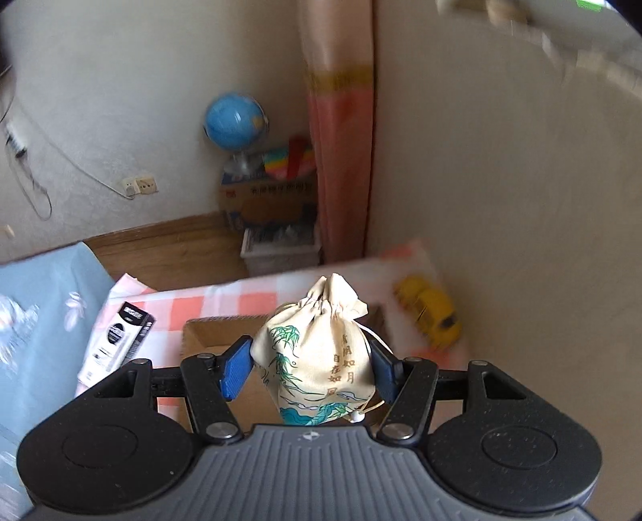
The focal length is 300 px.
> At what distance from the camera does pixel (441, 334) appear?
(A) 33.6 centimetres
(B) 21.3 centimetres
A
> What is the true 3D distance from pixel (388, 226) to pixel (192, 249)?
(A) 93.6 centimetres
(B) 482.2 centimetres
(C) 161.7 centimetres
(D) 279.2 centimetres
A
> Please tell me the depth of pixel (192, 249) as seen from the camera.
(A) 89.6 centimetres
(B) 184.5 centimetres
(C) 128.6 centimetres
C
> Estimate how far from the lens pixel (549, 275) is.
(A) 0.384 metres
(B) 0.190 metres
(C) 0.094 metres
B
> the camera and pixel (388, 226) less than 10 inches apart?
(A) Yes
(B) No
B
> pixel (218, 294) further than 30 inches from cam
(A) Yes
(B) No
B
